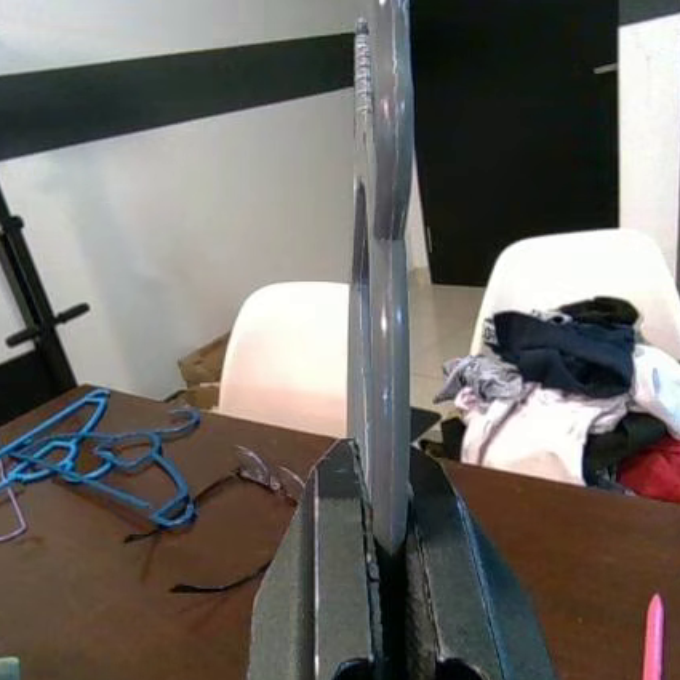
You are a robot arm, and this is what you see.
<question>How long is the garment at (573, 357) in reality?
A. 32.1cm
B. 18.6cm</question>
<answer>B</answer>
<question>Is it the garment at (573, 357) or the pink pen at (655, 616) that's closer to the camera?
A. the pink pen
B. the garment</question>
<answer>A</answer>
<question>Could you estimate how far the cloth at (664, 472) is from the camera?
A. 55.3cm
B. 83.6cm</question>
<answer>B</answer>
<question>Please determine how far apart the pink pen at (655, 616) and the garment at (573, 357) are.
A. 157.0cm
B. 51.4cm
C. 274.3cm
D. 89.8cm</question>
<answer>B</answer>
